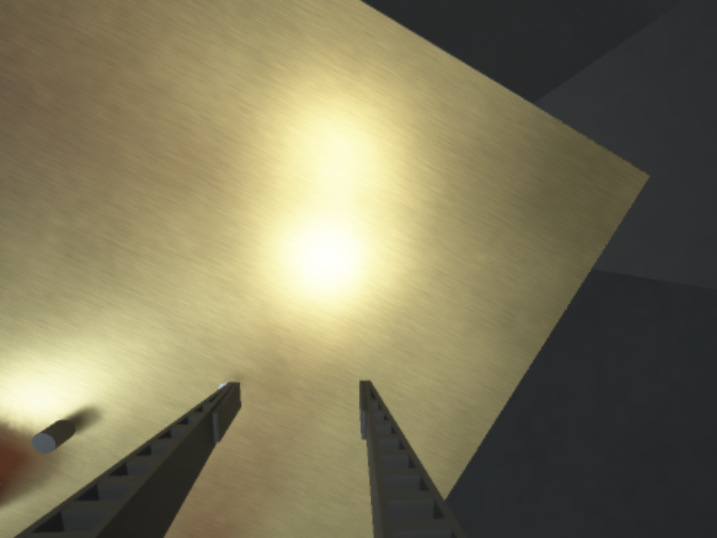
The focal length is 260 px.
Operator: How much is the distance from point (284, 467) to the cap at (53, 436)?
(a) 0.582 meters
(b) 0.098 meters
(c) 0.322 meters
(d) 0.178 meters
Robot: d
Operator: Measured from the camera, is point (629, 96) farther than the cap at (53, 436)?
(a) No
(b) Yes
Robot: b
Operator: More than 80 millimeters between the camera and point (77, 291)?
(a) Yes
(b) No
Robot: a
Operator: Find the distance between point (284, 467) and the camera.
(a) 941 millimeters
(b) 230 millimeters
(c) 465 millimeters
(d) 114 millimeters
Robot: b
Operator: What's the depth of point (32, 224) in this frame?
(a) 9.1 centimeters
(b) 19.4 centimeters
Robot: b
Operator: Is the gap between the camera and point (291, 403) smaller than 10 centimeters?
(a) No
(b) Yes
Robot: a
